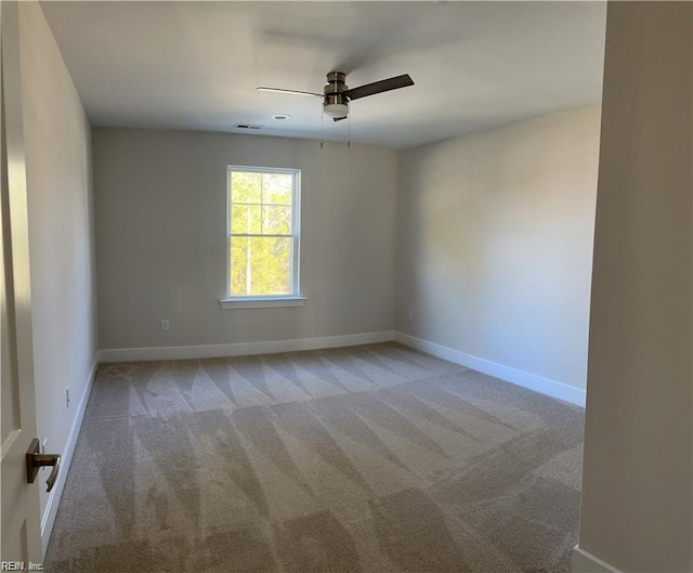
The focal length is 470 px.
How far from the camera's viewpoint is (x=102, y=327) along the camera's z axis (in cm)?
512

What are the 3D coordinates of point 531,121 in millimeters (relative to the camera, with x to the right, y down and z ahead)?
(1717, -1531, 4410)

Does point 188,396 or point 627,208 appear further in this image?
point 188,396

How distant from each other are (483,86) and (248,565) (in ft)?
11.0

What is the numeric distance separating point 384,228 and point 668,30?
4827 millimetres

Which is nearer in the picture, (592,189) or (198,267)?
(592,189)

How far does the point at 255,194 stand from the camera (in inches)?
222

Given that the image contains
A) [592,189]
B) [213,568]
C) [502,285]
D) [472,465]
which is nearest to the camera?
[213,568]

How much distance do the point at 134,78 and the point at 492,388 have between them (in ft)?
13.1

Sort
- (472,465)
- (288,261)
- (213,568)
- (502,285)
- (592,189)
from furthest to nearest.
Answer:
(288,261) → (502,285) → (592,189) → (472,465) → (213,568)

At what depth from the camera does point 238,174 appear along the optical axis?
554 cm

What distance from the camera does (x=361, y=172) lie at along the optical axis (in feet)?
20.0

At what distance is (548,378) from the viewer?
4.38 meters

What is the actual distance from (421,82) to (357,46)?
80 cm

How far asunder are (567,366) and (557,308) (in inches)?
20.6

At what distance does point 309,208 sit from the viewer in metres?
5.82

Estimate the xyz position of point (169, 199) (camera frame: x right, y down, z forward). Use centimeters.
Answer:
(-196, -96, 525)

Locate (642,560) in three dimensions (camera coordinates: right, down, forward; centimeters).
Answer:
(106, 98, 169)

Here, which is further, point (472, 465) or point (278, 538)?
point (472, 465)

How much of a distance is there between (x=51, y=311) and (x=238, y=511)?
1.46m

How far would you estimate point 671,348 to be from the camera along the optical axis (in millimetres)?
1570

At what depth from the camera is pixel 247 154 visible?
547 centimetres

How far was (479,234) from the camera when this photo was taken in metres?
5.07
